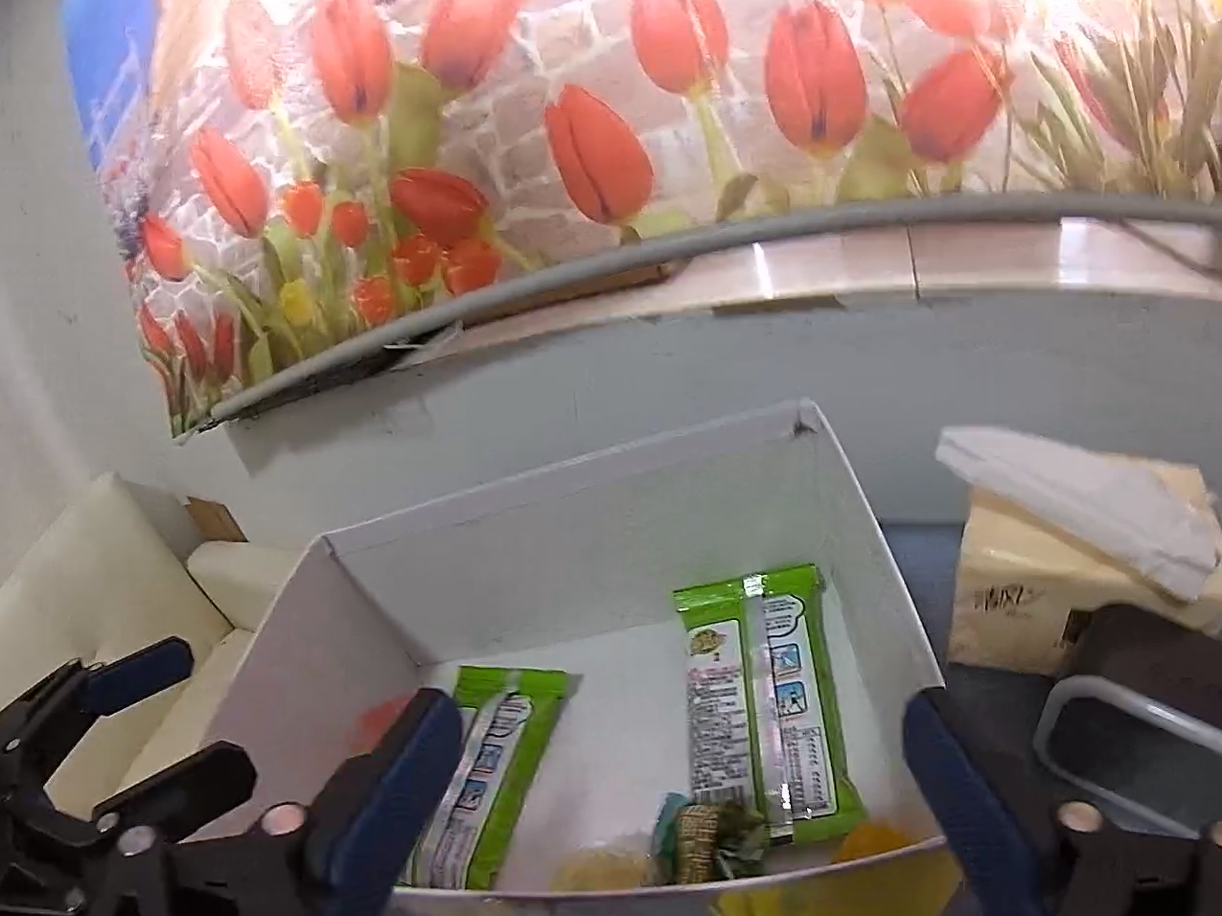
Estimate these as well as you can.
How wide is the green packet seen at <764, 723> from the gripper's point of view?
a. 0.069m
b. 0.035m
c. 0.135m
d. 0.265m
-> a. 0.069m
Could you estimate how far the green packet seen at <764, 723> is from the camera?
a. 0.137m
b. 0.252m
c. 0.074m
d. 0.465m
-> b. 0.252m
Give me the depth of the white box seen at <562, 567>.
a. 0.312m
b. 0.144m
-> a. 0.312m
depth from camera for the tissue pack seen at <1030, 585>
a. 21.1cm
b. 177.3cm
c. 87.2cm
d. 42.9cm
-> a. 21.1cm
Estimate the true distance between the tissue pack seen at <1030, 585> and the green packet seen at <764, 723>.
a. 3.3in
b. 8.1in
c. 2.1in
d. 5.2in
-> d. 5.2in
